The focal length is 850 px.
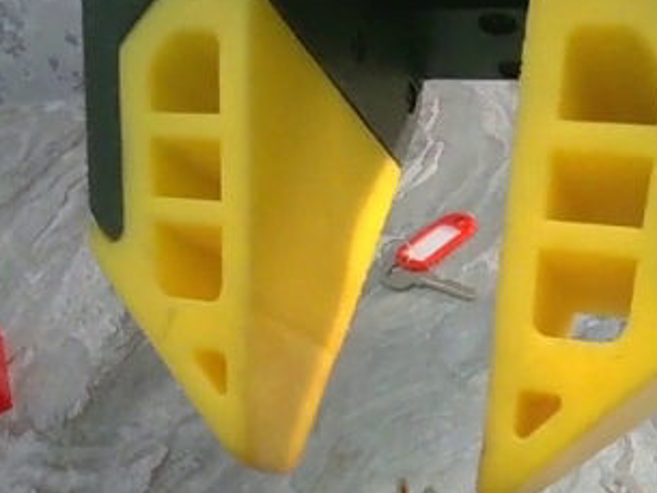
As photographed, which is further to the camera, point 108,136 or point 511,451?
point 108,136

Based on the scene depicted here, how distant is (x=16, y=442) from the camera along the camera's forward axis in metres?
0.396

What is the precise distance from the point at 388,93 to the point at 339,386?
9.28 inches

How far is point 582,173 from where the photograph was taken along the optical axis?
9.2cm

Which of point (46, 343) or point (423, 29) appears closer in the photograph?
point (423, 29)

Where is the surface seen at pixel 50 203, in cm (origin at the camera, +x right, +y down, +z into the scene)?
(-17.9, -2.7, 57.1)

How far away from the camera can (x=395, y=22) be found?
0.147m

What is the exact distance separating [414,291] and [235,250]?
0.302 metres

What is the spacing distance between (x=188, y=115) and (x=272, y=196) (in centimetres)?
1.5

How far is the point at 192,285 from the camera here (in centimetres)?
11.7

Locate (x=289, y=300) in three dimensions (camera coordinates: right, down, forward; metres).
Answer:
(-0.005, 0.008, 0.118)

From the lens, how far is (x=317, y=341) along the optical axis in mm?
126

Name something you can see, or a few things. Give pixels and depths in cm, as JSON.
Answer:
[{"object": "red key", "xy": [434, 244], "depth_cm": 42.4}]

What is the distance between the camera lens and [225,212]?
0.358 ft

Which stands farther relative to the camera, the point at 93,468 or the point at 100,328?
the point at 100,328

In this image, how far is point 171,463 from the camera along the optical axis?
359mm

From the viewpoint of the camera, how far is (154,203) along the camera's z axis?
4.44 inches

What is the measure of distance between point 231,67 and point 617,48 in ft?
0.151
